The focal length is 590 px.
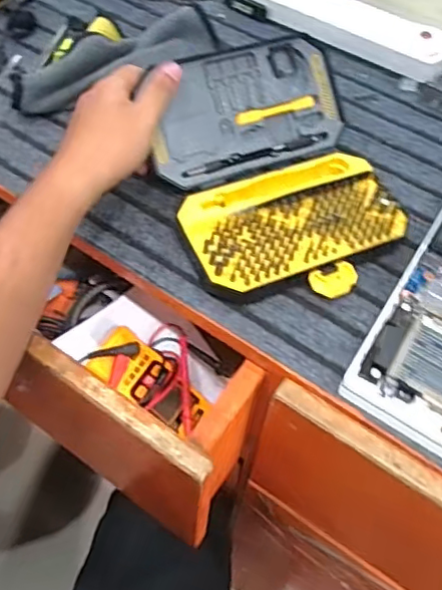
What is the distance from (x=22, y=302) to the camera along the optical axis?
37.6 centimetres

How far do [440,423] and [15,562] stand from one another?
91.9 cm

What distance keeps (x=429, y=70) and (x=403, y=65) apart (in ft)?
0.101

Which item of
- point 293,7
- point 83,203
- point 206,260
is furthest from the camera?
point 293,7

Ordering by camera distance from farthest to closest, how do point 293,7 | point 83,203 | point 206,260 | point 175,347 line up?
point 293,7 > point 175,347 > point 206,260 > point 83,203

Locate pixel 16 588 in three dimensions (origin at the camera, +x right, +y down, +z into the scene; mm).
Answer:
(-353, 503, 1051)

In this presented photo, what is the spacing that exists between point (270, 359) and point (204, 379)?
0.147 m

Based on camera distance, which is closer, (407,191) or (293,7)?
(407,191)

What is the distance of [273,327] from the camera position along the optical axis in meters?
0.450

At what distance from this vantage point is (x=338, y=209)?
1.605ft

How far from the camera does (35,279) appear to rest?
0.383 m

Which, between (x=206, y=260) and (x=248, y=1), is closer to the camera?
(x=206, y=260)

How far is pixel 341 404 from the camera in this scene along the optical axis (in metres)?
0.423

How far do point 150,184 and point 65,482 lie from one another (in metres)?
0.786

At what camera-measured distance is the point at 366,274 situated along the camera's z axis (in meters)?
0.478

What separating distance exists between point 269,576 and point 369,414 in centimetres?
74.5

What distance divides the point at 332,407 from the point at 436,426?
0.070 metres

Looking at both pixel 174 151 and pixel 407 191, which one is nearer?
pixel 174 151

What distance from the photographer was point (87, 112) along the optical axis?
1.434 ft

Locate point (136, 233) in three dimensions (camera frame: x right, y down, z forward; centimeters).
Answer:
(-7.1, -5.2, 49.0)

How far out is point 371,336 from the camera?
431mm

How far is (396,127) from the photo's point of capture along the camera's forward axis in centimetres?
58.2

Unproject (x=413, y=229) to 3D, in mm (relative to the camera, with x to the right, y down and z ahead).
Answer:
(167, -58, 506)
